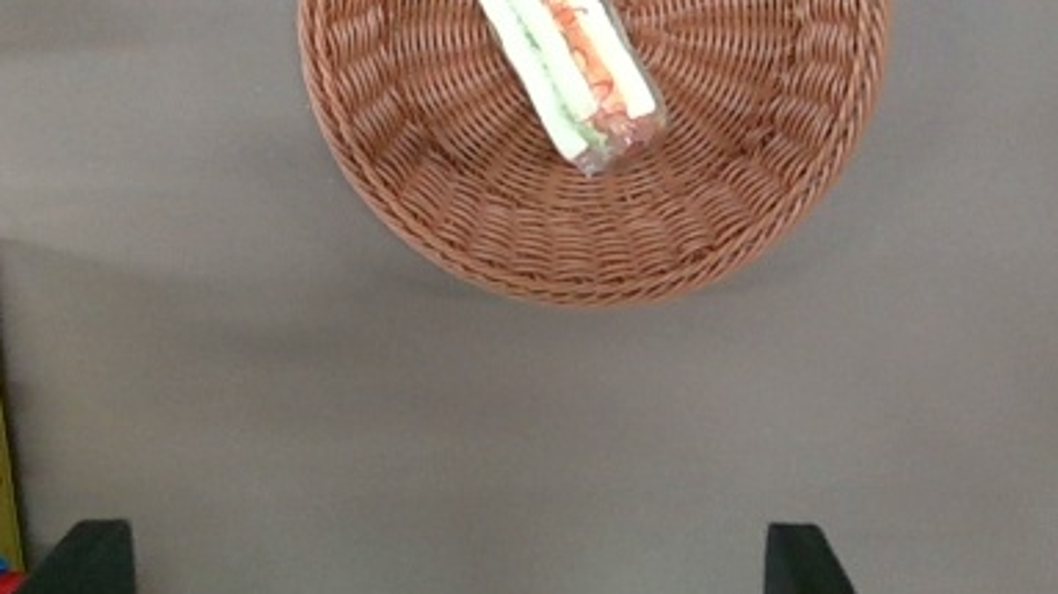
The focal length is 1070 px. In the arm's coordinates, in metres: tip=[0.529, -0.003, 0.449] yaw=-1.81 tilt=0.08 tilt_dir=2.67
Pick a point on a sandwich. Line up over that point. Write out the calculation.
Sandwich: at (559, 31)
Where the gripper would land: (524, 102)
Offset right in the image ≈ 0.019 m
Offset up in the image ≈ 0.046 m
Image right, in the arm's axes = (cos(yaw), sin(yaw)) = (cos(-1.81), sin(-1.81)) = (-0.237, -0.972)
Image up, in the arm's axes = (-sin(yaw), cos(yaw)) = (0.972, -0.237)
Move = offset right · image right + offset up · image up = 0.019 · (-0.237, -0.972) + 0.046 · (0.972, -0.237) = (0.040, -0.029) m
New position = tip + move = (0.529, -0.003) + (0.040, -0.029) = (0.569, -0.032) m
Distance to move = √(0.040² + (-0.029)²) = 0.049 m
Lined up to begin with (within 0.02 m)? 0.049 ≥ 0.02, so no
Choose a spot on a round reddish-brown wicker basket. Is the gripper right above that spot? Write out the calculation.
Round reddish-brown wicker basket: at (393, 114)
Where the gripper would land: (524, 102)
Offset right in the image ≈ -0.070 m
Offset up in the image ≈ -0.004 m
Image right, in the arm's axes = (cos(yaw), sin(yaw)) = (cos(-1.81), sin(-1.81)) = (-0.237, -0.972)
Image up, in the arm's axes = (-sin(yaw), cos(yaw)) = (0.972, -0.237)
Move = offset right · image right + offset up · image up = -0.070 · (-0.237, -0.972) + (-0.004) · (0.972, -0.237) = (0.013, 0.069) m
New position = tip + move = (0.529, -0.003) + (0.013, 0.069) = (0.542, 0.066) m
Distance to move = √(0.013² + 0.069²) = 0.070 m
Lined up (within 0.02 m)? 0.070 ≥ 0.02, so no
